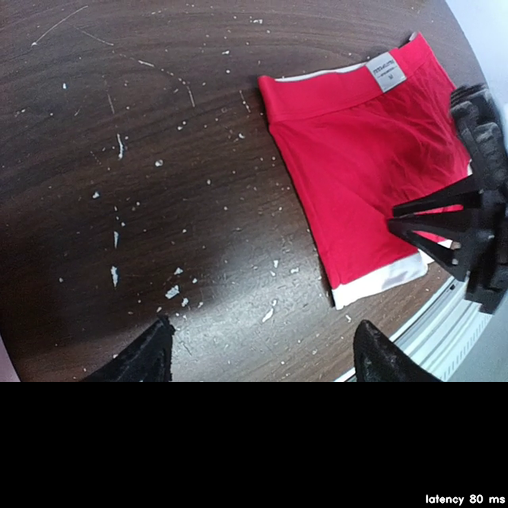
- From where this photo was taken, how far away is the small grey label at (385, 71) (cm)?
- The estimated depth of the small grey label at (385, 71) from the camera is 23.6 cm.
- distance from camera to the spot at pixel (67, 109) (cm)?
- From where the picture was taken, the spot at pixel (67, 109) is about 13.7 cm away.
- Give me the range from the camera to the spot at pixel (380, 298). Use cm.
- The estimated depth of the spot at pixel (380, 298) from the camera is 21.4 cm.
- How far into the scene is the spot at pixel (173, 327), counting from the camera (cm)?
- From the lens, the spot at pixel (173, 327) is about 14.9 cm away.
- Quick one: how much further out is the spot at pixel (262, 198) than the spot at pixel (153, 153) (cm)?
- From the viewpoint, the spot at pixel (262, 198) is farther than the spot at pixel (153, 153) by approximately 2.4 cm.
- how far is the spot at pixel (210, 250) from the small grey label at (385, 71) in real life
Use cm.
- The estimated distance from the spot at pixel (210, 250) to the small grey label at (385, 71) is 24.1 cm.
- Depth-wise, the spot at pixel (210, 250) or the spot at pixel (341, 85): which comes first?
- Between the spot at pixel (210, 250) and the spot at pixel (341, 85), the lens is nearest to the spot at pixel (210, 250).
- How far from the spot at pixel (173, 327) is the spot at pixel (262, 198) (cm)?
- The segment joining the spot at pixel (262, 198) and the spot at pixel (173, 327) has a length of 10.5 cm.
